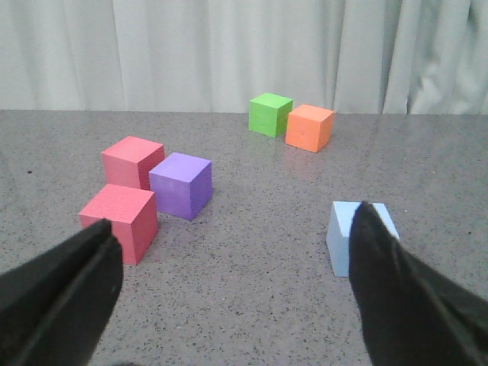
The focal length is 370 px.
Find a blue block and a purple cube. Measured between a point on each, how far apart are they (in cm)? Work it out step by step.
Blue block: pixel (343, 210), depth: about 41.9 cm
Purple cube: pixel (180, 181), depth: about 45.9 cm
Gap in the image plane: about 19.2 cm
Depth gap = 45.9 - 41.9 = 4.0 cm
Distance = sqrt(gap in the image plane^2 + depth gap^2) = sqrt(19.2^2 + 4.0^2) = 19.6 cm
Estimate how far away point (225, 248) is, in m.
0.445
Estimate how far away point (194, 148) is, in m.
0.657
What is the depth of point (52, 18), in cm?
69.7
